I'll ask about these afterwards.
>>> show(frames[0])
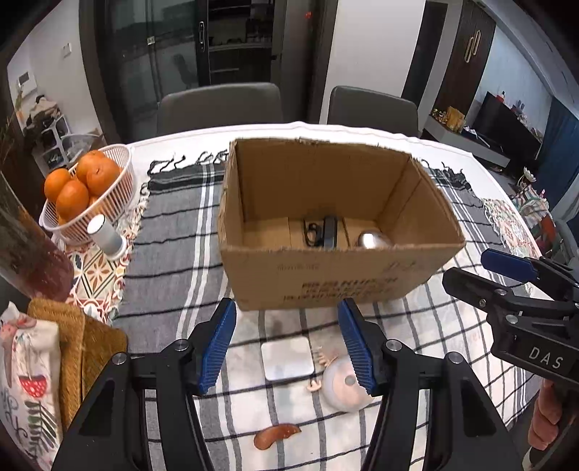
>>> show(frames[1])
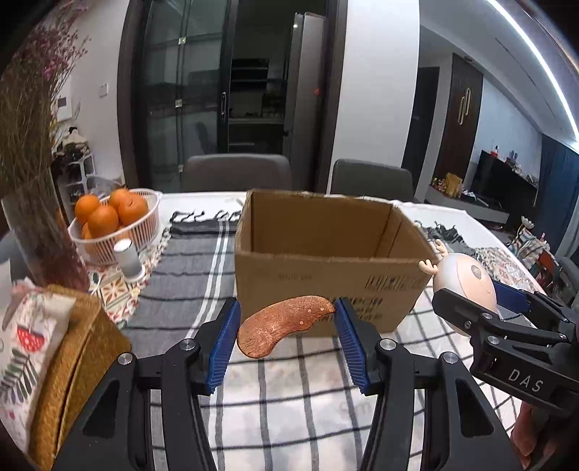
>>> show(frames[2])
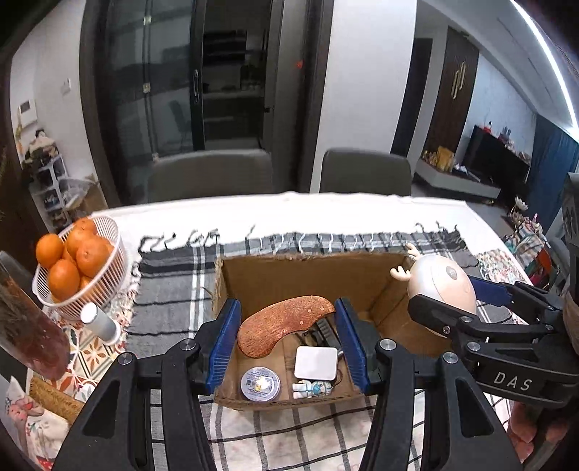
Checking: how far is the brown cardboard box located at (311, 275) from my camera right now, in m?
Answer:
0.260 m
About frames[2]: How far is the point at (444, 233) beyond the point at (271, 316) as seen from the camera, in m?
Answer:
0.428 m
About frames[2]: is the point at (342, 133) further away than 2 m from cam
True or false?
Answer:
false
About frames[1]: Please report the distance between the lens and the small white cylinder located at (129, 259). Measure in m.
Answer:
0.319 m
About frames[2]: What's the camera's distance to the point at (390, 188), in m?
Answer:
0.712 m
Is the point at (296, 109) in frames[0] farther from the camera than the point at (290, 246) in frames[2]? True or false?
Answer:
true
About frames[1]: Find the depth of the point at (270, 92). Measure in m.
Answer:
2.791 m
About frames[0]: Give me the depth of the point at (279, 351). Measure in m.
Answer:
0.226 m
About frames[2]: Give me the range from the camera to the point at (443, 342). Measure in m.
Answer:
0.179 m
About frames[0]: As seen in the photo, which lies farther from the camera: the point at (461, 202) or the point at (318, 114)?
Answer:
the point at (318, 114)
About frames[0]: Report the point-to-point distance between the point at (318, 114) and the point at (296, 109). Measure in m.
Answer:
0.253 m
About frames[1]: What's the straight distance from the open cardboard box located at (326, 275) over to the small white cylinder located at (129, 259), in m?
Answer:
0.333 m
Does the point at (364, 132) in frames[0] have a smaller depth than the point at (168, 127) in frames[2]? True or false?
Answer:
true
